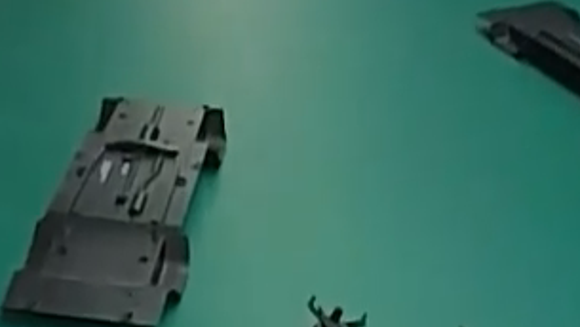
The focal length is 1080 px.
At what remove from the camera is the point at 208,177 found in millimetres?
601

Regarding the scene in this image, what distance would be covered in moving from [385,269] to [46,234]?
3.877 ft

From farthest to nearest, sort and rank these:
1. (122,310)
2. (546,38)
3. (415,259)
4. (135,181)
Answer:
(415,259) → (546,38) → (135,181) → (122,310)

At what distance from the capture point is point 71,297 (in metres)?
0.489

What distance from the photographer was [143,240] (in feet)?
1.727

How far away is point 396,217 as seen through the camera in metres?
1.651

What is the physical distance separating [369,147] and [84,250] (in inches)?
46.13

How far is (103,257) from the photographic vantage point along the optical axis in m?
0.513

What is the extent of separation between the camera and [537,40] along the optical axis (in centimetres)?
78.7

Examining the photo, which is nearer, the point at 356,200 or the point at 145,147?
the point at 145,147

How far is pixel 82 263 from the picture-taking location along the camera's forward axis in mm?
508

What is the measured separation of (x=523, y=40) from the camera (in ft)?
2.549

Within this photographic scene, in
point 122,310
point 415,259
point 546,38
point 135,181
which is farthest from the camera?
point 415,259

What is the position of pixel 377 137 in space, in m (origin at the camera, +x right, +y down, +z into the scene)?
(0.134, -0.039, 1.667)

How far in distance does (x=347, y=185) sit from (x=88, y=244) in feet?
3.883

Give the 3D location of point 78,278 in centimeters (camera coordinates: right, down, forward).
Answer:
(-9.8, 5.3, 50.0)

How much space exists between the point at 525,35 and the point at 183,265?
0.365m

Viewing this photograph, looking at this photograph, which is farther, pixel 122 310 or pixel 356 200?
pixel 356 200

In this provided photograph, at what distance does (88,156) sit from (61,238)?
68 millimetres

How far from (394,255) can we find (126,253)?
3.840 feet

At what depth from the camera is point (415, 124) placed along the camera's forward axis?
1.635 meters

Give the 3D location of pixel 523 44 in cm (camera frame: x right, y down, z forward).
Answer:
(16.6, -8.5, 77.6)

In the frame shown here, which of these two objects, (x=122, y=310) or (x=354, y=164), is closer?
(x=122, y=310)
